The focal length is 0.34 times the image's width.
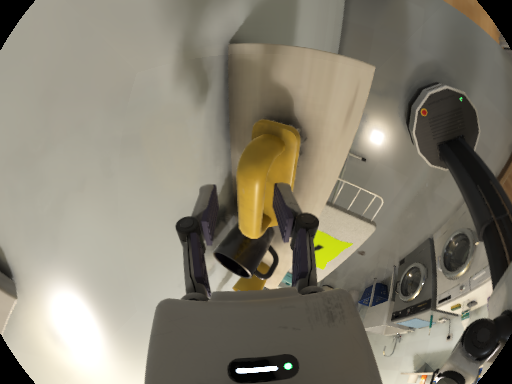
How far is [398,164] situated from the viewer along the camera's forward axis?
1.102 metres

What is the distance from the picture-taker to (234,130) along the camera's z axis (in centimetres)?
22.0

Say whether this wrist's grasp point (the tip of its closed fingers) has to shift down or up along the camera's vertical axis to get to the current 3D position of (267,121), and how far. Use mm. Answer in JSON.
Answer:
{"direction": "up", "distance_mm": 75}

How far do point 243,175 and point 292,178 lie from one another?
0.203 feet

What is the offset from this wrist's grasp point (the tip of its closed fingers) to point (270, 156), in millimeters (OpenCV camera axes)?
(19, -38, -1)

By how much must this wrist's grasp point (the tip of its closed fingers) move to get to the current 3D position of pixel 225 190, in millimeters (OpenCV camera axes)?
(-42, -13, 149)

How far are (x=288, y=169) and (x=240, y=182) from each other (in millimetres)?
54

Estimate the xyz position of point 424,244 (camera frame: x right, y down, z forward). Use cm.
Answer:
(187.4, 58.4, 125.6)

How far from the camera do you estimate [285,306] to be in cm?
4.7

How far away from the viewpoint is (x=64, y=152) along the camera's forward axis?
61 mm

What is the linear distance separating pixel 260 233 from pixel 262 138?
0.113 m

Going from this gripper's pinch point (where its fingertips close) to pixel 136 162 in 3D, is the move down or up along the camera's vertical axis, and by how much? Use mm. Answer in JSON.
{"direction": "up", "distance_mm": 35}

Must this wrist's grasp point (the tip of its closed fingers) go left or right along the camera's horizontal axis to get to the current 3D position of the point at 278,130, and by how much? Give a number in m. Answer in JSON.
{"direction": "right", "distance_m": 0.028}

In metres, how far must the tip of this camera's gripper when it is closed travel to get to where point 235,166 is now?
0.138

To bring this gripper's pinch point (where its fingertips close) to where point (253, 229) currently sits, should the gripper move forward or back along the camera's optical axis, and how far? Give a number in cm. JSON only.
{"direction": "forward", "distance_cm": 5.1}

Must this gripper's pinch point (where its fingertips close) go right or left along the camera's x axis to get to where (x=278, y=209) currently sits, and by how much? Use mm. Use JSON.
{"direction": "right", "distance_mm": 24}

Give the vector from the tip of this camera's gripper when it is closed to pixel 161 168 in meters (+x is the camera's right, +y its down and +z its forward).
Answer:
(-0.082, -0.033, 0.014)

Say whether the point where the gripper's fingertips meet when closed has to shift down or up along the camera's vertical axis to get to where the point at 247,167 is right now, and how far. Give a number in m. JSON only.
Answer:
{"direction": "up", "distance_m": 0.029}

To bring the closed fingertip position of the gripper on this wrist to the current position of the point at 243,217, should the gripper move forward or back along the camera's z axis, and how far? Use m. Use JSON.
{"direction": "forward", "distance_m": 0.042}

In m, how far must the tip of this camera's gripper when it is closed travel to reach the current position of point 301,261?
0.069
